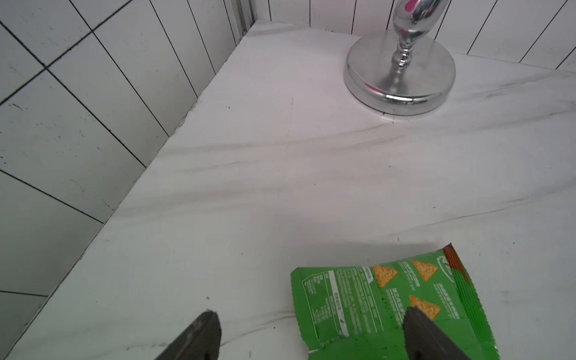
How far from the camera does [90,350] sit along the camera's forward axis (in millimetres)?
183

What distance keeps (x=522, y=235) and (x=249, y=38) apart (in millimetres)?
433

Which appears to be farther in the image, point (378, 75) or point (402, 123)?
point (378, 75)

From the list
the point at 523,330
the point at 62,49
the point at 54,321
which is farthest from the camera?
the point at 62,49

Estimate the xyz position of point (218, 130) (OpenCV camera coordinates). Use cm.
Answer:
(-8.4, -5.6, 28.7)

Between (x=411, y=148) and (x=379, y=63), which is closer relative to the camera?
(x=411, y=148)

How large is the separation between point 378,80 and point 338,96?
0.054 meters

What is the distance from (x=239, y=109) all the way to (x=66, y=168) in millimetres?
200

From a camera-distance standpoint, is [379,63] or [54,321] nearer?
[54,321]

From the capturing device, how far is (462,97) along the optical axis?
29.8 cm

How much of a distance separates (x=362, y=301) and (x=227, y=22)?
506 millimetres

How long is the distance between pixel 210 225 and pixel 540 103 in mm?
433

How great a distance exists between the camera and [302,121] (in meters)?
0.289

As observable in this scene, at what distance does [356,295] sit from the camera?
15.4 cm

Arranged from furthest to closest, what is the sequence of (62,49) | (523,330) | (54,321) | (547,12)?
1. (547,12)
2. (62,49)
3. (54,321)
4. (523,330)

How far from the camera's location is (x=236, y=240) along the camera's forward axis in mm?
218

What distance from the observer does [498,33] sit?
0.307m

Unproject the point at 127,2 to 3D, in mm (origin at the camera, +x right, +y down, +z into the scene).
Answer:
(-194, -201, 297)

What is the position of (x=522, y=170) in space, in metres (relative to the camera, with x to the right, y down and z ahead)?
(0.256, -0.010, 0.237)

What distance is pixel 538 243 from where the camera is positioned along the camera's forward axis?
19.8 cm

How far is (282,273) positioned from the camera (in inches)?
7.89

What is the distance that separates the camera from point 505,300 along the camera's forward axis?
0.582ft

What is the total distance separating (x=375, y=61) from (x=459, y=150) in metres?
0.158
